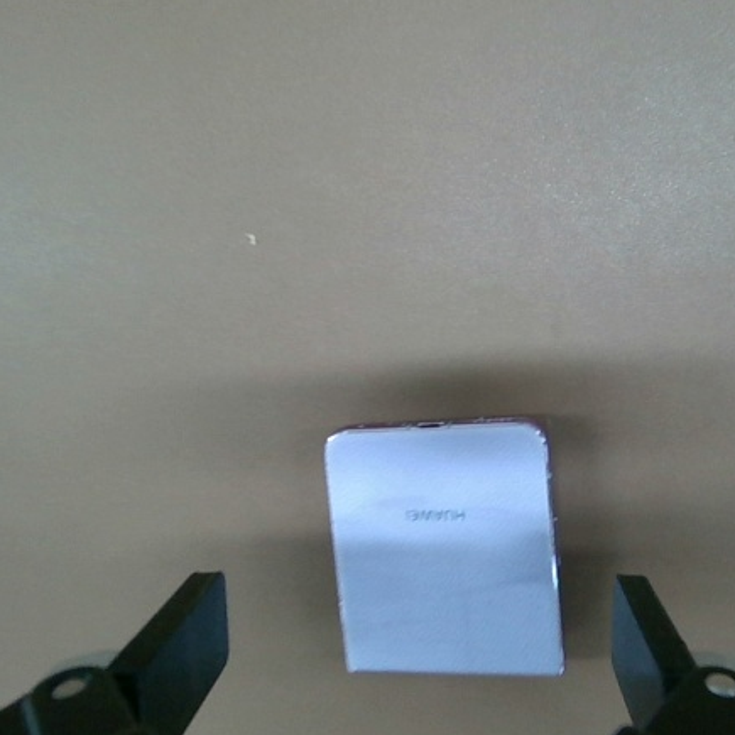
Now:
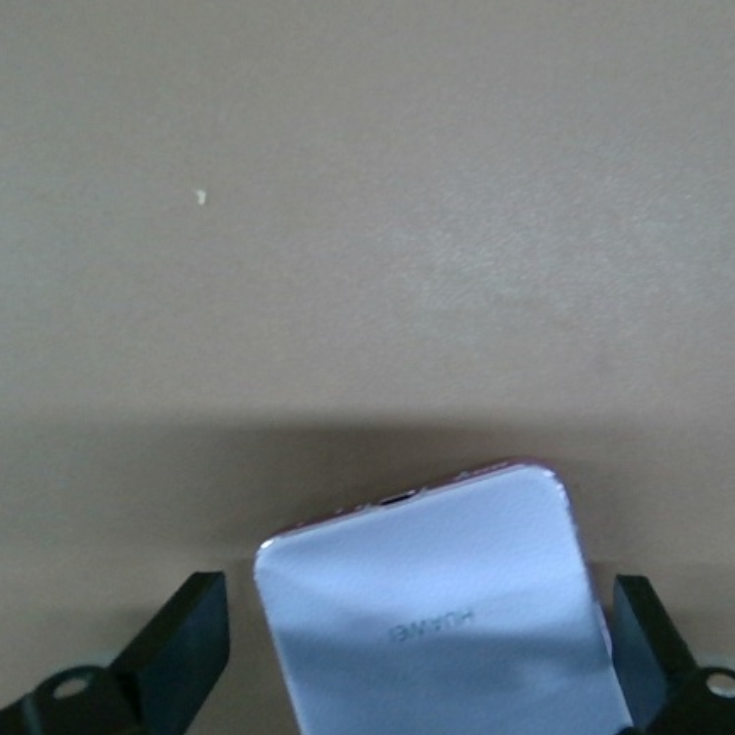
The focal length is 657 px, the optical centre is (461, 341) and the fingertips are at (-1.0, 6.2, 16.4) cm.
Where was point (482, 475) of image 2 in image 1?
[492, 423]
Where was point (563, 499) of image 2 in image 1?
[545, 453]
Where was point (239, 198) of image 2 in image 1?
[278, 236]
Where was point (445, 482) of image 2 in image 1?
[465, 421]
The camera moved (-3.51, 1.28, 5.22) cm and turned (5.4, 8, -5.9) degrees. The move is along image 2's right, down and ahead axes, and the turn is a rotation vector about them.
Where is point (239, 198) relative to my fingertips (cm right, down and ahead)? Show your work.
Match in image 1: (278, 236)
Lens distortion: small
Without the rotation = (278, 236) rotated by (-5.4, -8, 5.9) degrees = (187, 271)
Disparity in y = 271 - 198 = 73 px
Pixels from centre = 271 - 341 = -70 px
Depth = (focal length × move down - pixels from centre × move ahead) / disparity = (657 × 1.28 - (-70) × 5.22) / 73 = (840.96 - (-365.4)) / 73 = 1206.36 / 73 = 16.5 cm
Right of the camera = (x - centre x) × depth / focal length = (239 - 461) × 16.5 / 657 = -5.6 cm
Down from the camera = (y - centre y) × depth / focal length = (198 - 341) × 16.5 / 657 = -3.6 cm
Offset = (right, down, depth) - fingertips = (-5.6, -3.6, 16.5) - (-1.0, 6.2, 16.4) = (-4.6, -9.8, 0.1) cm
Between the fingers? no
